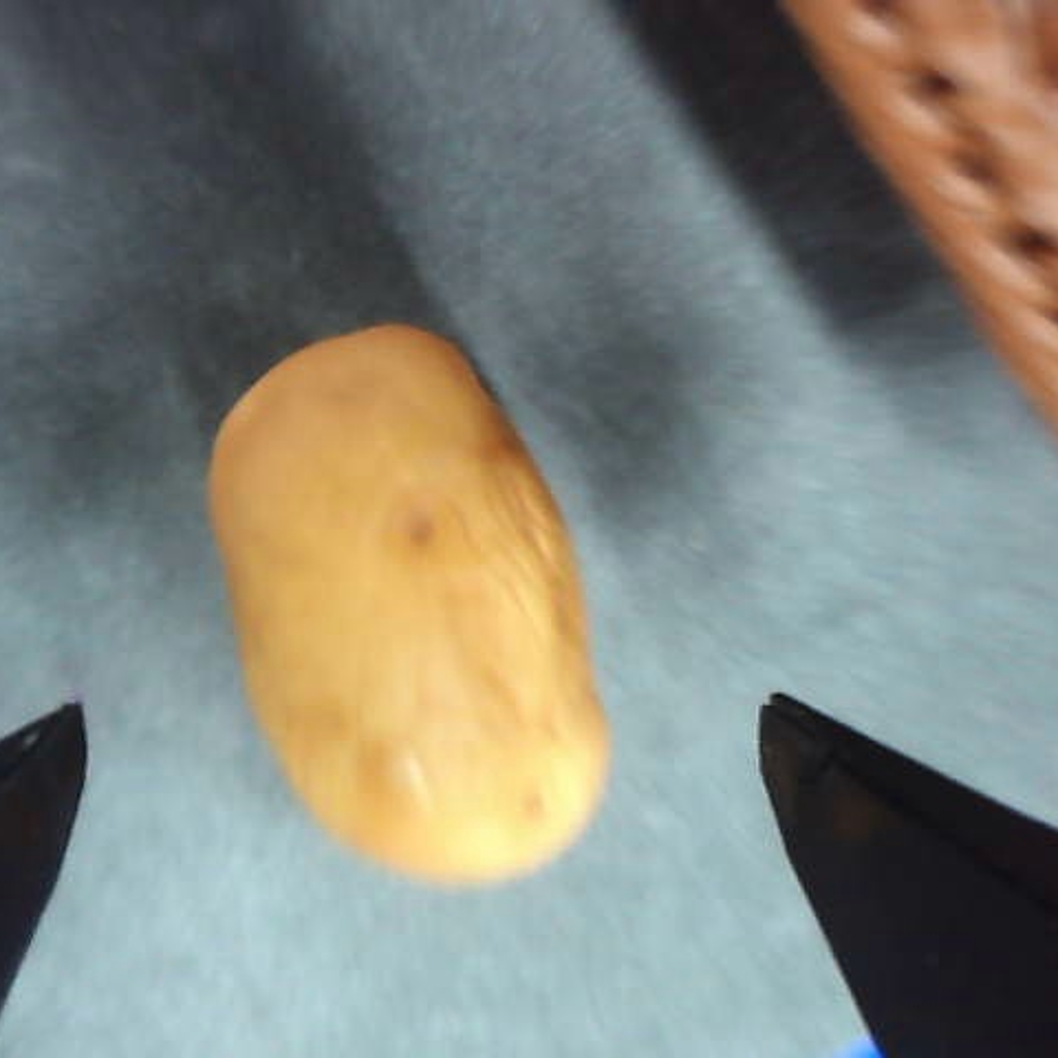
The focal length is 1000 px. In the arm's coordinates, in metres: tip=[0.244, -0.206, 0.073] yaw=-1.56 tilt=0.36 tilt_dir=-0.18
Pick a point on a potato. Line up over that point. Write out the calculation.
Potato: pixel (406, 600)
Where the gripper would land: (421, 719)
Offset right in the picture: about -0.002 m
Offset up in the picture: about 0.017 m
Picture right, in the arm's axes = (cos(yaw), sin(yaw)) = (cos(-1.56), sin(-1.56)) = (0.011, -1.000)
Picture up, in the arm's axes = (-sin(yaw), cos(yaw)) = (1.000, 0.011)
Move = offset right * picture right + offset up * picture up = -0.002 * (0.011, -1.000) + 0.017 * (1.000, 0.011) = (0.017, 0.002) m
Goal = tip + move = (0.244, -0.206) + (0.017, 0.002) = (0.261, -0.204) m
Distance to move = sqrt(0.017^2 + 0.002^2) = 0.017 m
Already lined up (within 0.02 m)? 0.017 < 0.02, so yes
